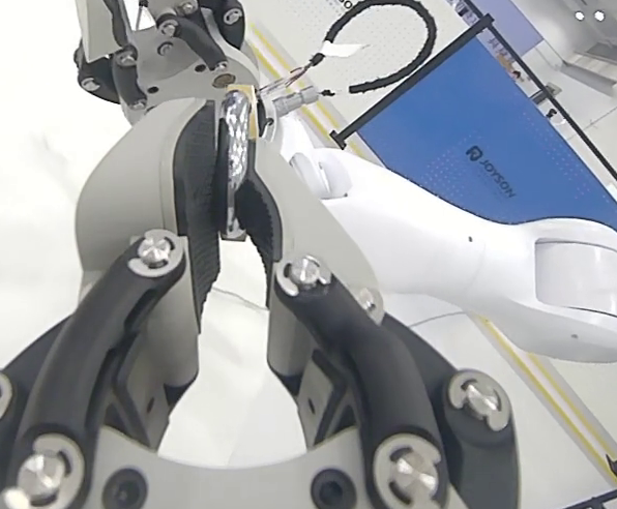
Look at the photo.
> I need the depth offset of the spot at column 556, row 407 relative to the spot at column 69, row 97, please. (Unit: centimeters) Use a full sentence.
The camera's distance to the spot at column 556, row 407 is greater than its distance to the spot at column 69, row 97 by 334.4 cm.
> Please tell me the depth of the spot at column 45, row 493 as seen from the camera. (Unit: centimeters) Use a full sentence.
The distance from the camera to the spot at column 45, row 493 is 6.1 cm.
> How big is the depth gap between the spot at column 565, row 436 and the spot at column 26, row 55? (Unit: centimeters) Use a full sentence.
In this image, the spot at column 565, row 436 is behind the spot at column 26, row 55 by roughly 321.7 cm.
